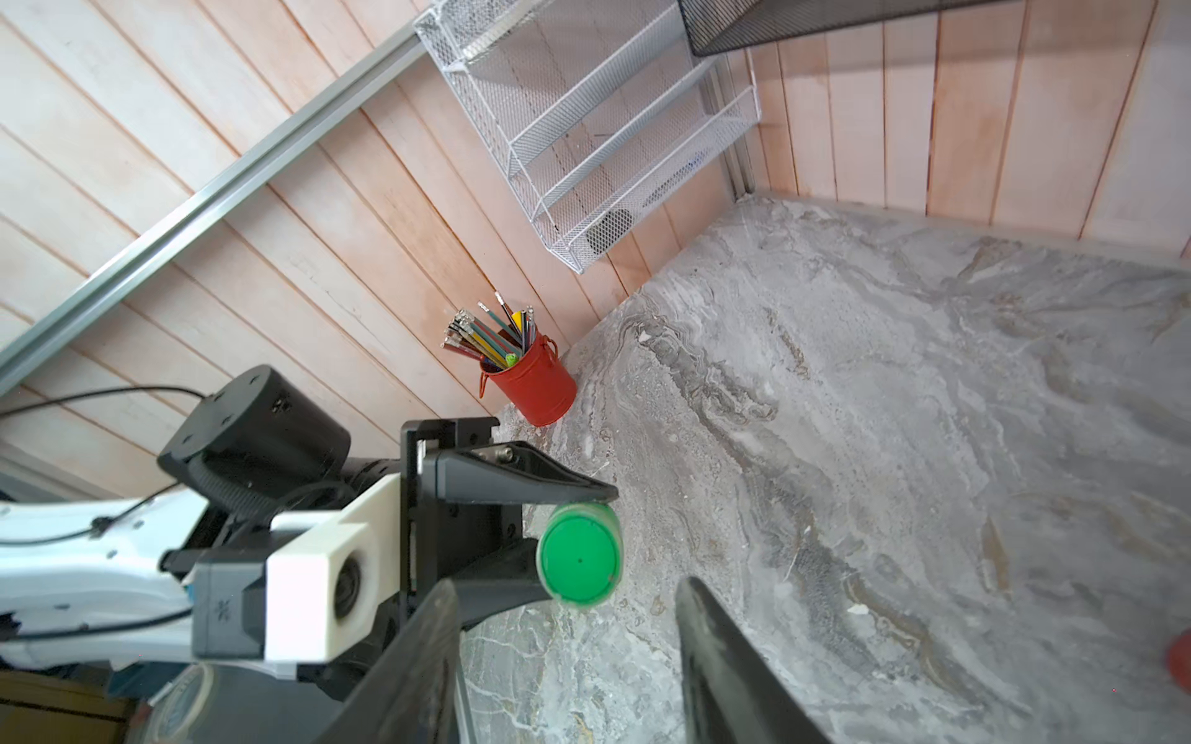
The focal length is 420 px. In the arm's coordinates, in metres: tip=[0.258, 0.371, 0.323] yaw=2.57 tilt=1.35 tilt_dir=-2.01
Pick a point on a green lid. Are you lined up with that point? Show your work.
Green lid: pixel (579, 561)
Spot straight below the gripper: below the picture
Error right in the picture: about -0.026 m
Error up in the picture: about 0.035 m
Picture right, in the arm's axes = (cos(yaw), sin(yaw)) = (cos(2.57), sin(2.57)) = (-0.841, 0.541)
Picture up, in the arm's axes = (-sin(yaw), cos(yaw)) = (-0.541, -0.841)
Move = error right * picture right + error up * picture up = -0.026 * (-0.841, 0.541) + 0.035 * (-0.541, -0.841) = (0.003, -0.044) m
Target = tip + move = (0.258, 0.371) + (0.003, -0.044) = (0.261, 0.327) m
Distance to move = sqrt(0.003^2 + (-0.044)^2) = 0.044 m
Lined up (within 0.02 m)? 0.044 >= 0.02, so no
